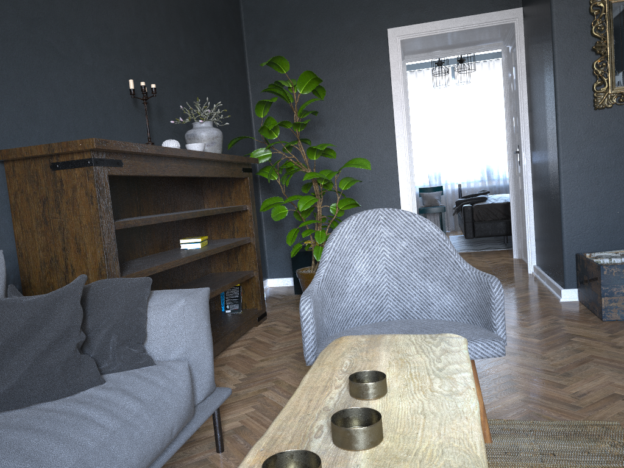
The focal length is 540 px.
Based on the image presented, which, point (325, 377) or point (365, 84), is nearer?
point (325, 377)

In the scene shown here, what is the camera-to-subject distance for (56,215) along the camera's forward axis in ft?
7.04

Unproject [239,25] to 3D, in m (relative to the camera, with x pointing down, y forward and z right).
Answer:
(-2.04, 5.08, -0.68)

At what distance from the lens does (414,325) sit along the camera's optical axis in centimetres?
183

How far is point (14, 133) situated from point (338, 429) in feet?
6.97

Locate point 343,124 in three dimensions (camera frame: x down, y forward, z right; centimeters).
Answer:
(-111, 504, 30)

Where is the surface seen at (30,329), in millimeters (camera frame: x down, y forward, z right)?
(222, 1385, -722)

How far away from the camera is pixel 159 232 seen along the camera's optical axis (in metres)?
3.29

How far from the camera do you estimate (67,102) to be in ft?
8.55

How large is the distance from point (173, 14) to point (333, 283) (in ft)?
9.09

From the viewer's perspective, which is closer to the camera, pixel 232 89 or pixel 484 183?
pixel 232 89

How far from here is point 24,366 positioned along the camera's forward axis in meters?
1.33

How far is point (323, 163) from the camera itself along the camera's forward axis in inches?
202

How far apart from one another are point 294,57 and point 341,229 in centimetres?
358

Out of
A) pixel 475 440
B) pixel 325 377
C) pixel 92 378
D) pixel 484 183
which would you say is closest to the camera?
pixel 475 440

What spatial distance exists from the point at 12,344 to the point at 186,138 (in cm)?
230

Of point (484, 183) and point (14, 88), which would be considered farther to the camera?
point (484, 183)

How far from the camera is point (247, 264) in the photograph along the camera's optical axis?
3.92 m

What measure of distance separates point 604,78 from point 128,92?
2.96m

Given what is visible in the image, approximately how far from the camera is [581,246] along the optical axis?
143 inches

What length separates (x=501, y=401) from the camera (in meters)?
2.15

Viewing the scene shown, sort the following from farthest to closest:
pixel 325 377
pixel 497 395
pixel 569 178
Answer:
pixel 569 178 > pixel 497 395 > pixel 325 377

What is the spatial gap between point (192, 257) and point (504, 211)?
15.4 feet
